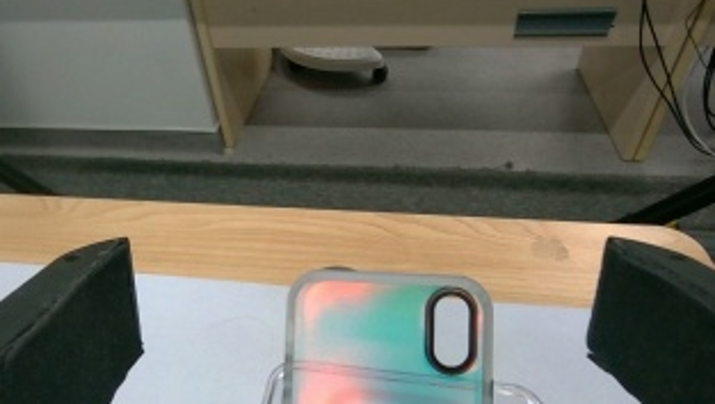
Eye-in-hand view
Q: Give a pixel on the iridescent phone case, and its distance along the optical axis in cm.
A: (389, 398), 18 centimeters
